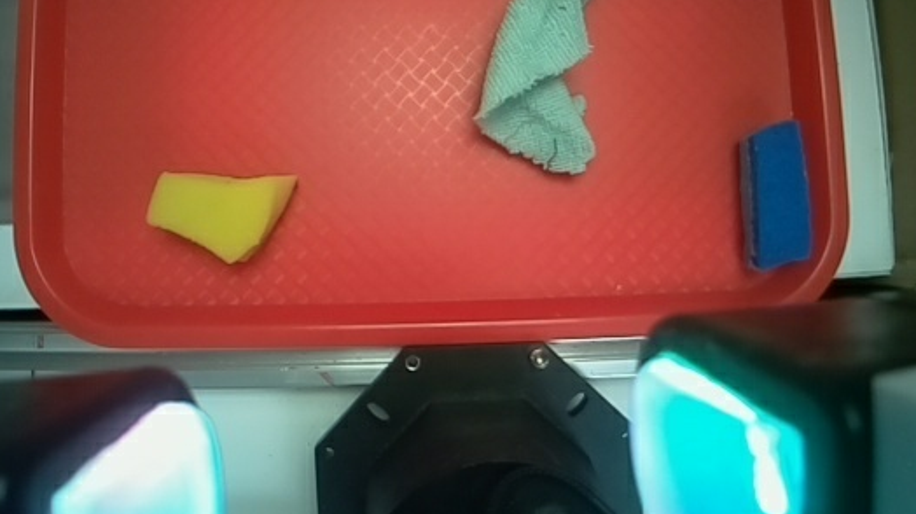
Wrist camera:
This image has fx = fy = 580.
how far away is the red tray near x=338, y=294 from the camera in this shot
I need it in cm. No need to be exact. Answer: 27 cm.
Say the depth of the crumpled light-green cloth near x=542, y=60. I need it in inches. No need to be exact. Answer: 9 in.
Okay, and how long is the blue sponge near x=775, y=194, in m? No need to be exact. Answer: 0.07 m.
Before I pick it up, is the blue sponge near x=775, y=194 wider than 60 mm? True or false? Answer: False.
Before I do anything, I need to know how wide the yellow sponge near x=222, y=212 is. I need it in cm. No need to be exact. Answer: 4 cm.
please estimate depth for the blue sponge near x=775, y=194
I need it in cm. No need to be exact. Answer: 26 cm.
